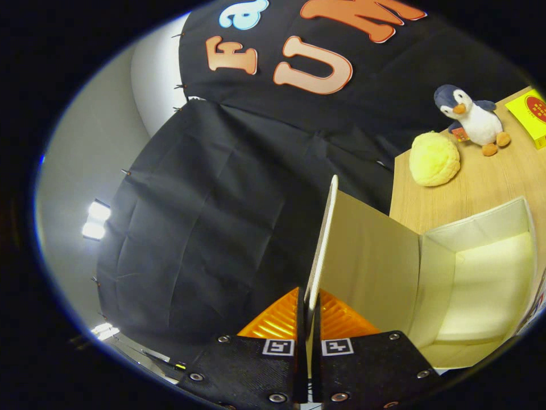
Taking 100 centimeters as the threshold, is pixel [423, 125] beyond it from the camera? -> No
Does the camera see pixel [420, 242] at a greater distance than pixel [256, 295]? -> No
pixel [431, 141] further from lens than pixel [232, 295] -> No
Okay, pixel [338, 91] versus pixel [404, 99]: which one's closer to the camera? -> Pixel [404, 99]
